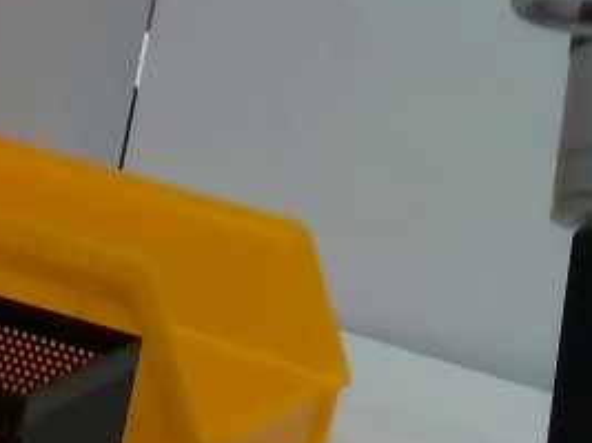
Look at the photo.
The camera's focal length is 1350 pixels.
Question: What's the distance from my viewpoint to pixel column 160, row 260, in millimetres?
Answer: 609 mm.

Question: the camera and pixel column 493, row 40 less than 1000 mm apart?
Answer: Yes.

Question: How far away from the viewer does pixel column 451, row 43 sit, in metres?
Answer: 0.872 m.

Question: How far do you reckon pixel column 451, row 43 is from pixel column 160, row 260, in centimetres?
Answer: 33.7 cm.

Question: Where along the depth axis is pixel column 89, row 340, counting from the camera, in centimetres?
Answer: 41.6 cm.

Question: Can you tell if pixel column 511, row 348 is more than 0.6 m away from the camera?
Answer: Yes.

